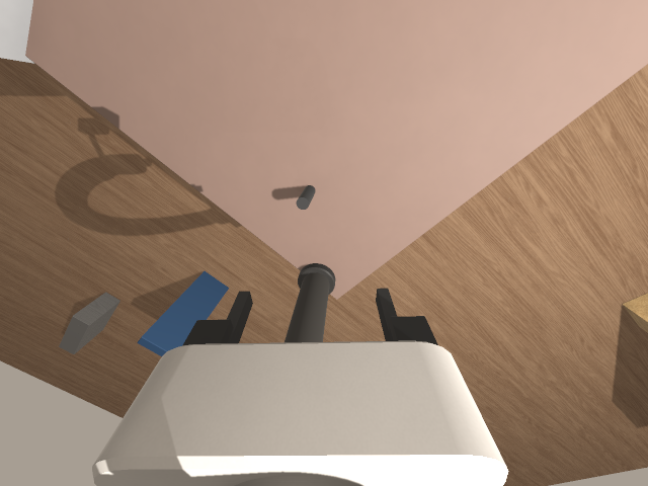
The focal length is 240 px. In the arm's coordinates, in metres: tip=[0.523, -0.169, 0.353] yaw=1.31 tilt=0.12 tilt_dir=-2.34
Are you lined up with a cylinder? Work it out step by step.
Cylinder: at (306, 197)
Where the gripper would land: (340, 172)
Offset right in the picture ≈ -0.054 m
Offset up in the picture ≈ -0.027 m
Picture right, in the arm's axes = (cos(yaw), sin(yaw)) = (cos(1.31), sin(1.31)) = (0.258, 0.966)
Picture up, in the arm's axes = (-sin(yaw), cos(yaw)) = (-0.966, 0.258)
Move = offset right · picture right + offset up · picture up = -0.054 · (0.258, 0.966) + (-0.027) · (-0.966, 0.258) = (0.012, -0.059) m
Goal = tip + move = (0.523, -0.169) + (0.012, -0.059) = (0.535, -0.228) m
Length of the move = √(0.012² + (-0.059)²) = 0.060 m
Lined up (within 0.02 m)? 0.060 ≥ 0.02, so no
